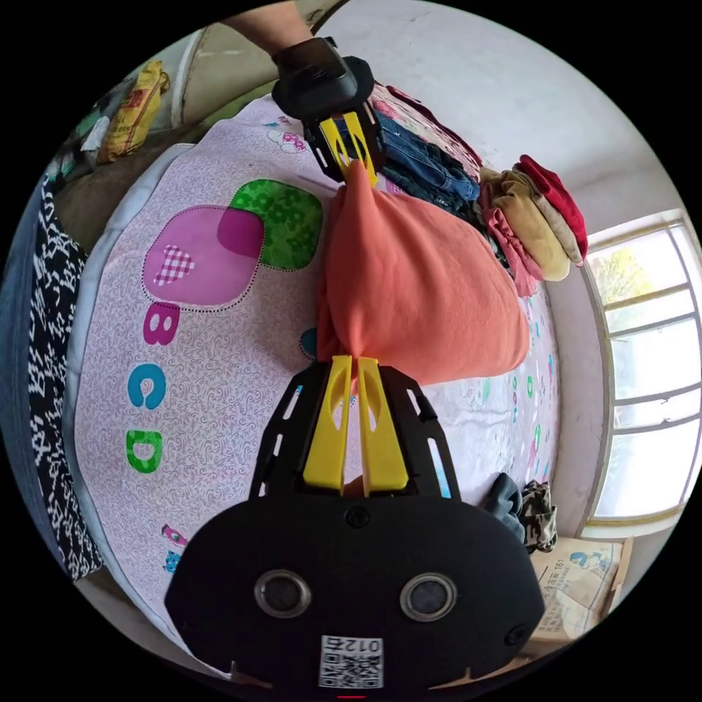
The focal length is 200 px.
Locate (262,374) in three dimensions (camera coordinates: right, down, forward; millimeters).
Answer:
(-105, 19, 223)

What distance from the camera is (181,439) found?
165 millimetres

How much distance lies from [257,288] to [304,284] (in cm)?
6.3

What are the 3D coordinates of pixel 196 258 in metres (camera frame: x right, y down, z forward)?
(-0.191, -0.121, 0.189)

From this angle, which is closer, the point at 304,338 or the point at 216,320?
the point at 216,320

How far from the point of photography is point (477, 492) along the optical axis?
42.6 cm

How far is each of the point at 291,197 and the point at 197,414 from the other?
331mm

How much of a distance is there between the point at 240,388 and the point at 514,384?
804mm

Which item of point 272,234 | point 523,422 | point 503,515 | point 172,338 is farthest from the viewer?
point 523,422

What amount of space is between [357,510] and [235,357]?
21.4cm

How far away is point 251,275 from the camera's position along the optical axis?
8.83 inches

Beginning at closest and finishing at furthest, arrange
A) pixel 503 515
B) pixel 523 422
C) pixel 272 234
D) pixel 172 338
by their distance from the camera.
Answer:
1. pixel 172 338
2. pixel 272 234
3. pixel 503 515
4. pixel 523 422

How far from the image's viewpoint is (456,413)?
39.6 centimetres

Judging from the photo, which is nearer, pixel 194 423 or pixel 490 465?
pixel 194 423

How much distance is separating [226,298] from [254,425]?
150mm

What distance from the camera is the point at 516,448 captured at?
583 mm

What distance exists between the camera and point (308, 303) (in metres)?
0.260

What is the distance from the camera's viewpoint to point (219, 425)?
191mm

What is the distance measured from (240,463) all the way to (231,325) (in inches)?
6.21

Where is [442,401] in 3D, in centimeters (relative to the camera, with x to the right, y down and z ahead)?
(17.4, 8.4, 37.4)

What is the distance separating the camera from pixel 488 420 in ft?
1.546

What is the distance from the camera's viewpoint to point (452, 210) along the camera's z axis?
48.3 cm

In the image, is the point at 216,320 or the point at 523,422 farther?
the point at 523,422
